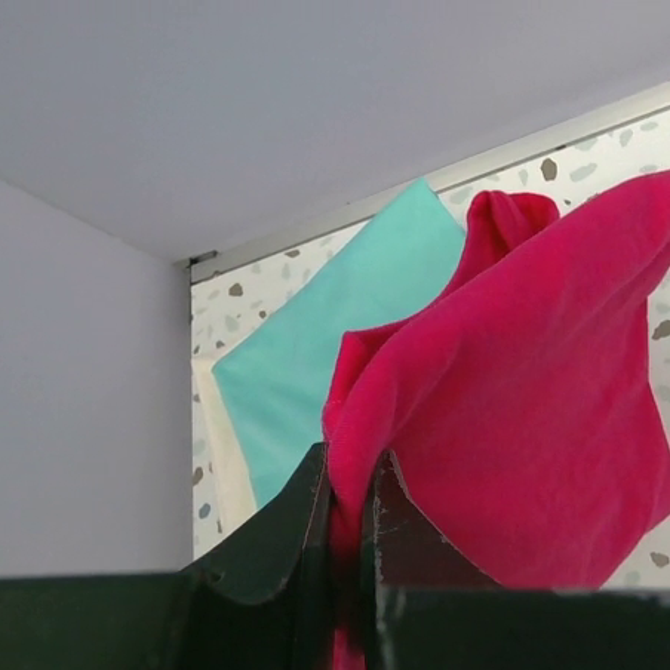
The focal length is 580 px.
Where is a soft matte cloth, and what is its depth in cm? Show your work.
Location: (273, 381)
Edge pixels: (237, 440), (434, 194)
Span in pixels = √((434 - 237)² + (440 - 194)²) = 315 px
Actual span ≈ 24.2 cm
Depth = focal length × actual span / span in pixels = 580 × 24.2 / 315 = 44.6 cm
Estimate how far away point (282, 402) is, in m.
0.446
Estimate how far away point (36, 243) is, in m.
0.501
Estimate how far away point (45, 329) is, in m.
0.491
